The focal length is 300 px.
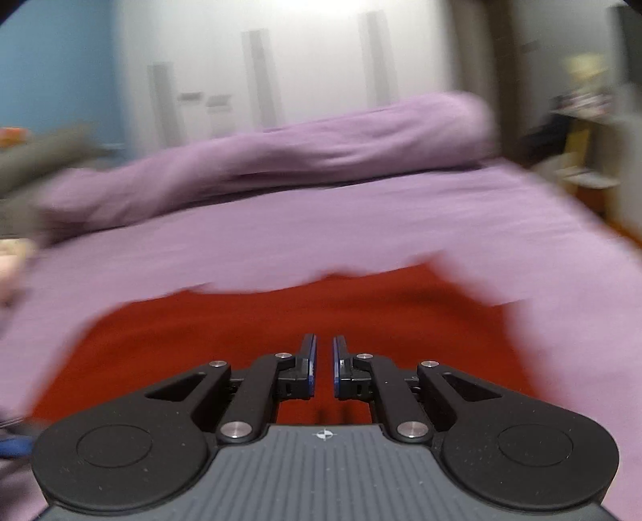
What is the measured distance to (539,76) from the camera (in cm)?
163.7

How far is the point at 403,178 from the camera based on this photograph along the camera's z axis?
648mm

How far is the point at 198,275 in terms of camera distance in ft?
1.333

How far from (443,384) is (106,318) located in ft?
1.358

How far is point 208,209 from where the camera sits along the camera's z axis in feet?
2.347

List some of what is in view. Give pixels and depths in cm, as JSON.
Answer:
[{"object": "sheet", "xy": [361, 224], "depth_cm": 46.0}]

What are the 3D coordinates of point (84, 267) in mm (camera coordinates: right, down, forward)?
(-573, -11, 543)

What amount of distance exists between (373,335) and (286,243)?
24.6 centimetres

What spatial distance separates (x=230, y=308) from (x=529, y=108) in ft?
9.956

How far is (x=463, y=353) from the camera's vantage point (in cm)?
20.0

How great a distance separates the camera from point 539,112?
183.0 centimetres

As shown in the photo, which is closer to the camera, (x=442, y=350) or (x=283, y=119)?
(x=442, y=350)

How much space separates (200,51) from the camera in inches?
62.08

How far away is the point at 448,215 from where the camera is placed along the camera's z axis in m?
0.430

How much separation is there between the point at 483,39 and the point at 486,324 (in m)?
3.632

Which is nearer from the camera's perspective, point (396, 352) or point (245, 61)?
point (396, 352)

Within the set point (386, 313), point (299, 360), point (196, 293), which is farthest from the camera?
point (196, 293)

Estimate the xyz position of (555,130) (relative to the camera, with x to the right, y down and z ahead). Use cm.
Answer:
(154.6, -95.7, 138.7)
